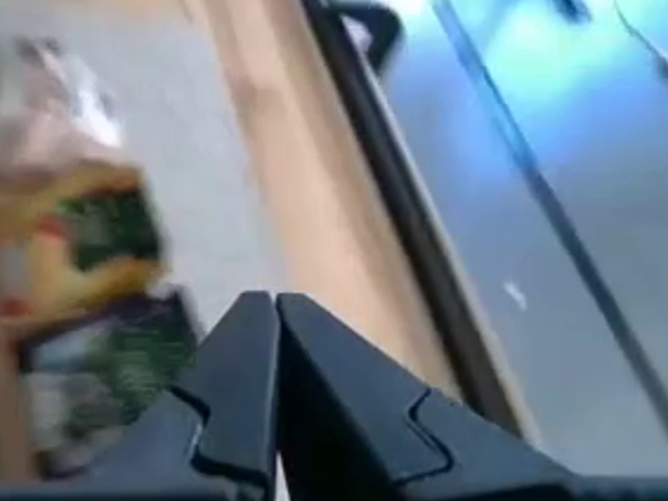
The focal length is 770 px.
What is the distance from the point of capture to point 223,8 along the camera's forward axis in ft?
1.874

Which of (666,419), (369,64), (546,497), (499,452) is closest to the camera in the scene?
(546,497)

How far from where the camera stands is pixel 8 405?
308mm

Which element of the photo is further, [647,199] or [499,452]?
[647,199]

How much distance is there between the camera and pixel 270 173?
49.6 cm

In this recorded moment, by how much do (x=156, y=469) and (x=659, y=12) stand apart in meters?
3.604

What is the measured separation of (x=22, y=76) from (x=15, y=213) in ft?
0.219

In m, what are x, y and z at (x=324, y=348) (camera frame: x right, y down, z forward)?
(-0.001, 0.011, 0.088)

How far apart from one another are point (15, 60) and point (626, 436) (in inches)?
69.80

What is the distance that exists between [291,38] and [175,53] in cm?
10.9

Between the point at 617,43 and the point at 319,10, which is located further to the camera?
the point at 617,43

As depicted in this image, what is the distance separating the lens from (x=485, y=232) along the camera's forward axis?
203.3 centimetres

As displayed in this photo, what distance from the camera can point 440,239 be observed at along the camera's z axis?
0.512m

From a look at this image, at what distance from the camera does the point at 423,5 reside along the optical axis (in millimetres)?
2565

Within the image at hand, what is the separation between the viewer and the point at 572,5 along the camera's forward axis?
303.5 cm

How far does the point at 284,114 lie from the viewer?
53.5 cm

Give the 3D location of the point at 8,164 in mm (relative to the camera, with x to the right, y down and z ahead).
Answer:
(-153, -40, 342)

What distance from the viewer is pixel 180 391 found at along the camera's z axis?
0.243ft

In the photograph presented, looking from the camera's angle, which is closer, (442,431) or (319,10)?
(442,431)

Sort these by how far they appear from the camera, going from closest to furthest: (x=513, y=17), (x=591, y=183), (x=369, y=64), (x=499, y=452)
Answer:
1. (x=499, y=452)
2. (x=369, y=64)
3. (x=591, y=183)
4. (x=513, y=17)

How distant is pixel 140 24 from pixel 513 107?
2053 mm

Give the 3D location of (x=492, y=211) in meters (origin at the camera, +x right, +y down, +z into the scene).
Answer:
(0.403, -0.107, 2.100)

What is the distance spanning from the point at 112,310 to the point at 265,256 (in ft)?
0.479
